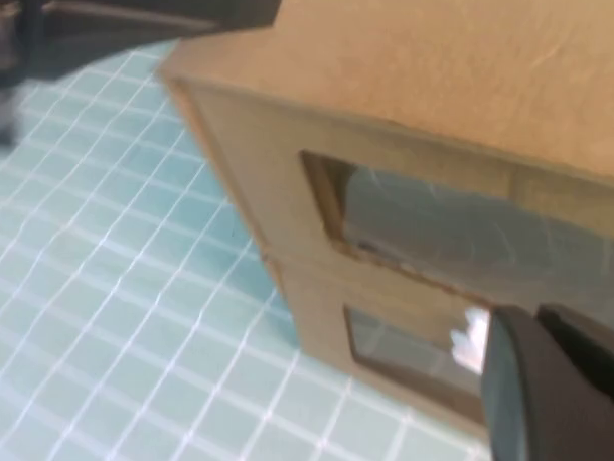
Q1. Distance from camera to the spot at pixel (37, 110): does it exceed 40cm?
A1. Yes.

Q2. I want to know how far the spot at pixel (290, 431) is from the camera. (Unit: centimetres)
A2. 45.1cm.

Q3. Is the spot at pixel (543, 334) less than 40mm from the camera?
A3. No.

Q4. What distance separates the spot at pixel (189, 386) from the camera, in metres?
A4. 0.488m.

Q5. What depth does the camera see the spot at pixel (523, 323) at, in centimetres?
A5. 10.2cm.

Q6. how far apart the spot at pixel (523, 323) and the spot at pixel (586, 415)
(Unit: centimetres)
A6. 3.4cm.

